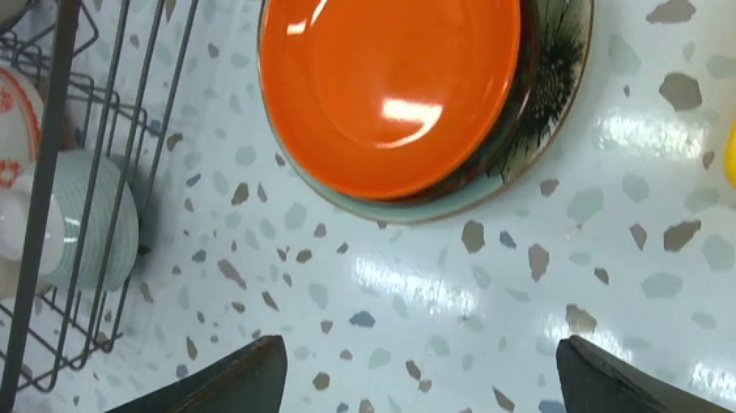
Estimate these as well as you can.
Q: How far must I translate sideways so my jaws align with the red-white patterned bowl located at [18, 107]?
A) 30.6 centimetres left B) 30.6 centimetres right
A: A
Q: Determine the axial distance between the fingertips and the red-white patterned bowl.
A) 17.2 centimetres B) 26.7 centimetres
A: B
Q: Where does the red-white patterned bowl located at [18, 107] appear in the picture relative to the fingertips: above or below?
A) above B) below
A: A
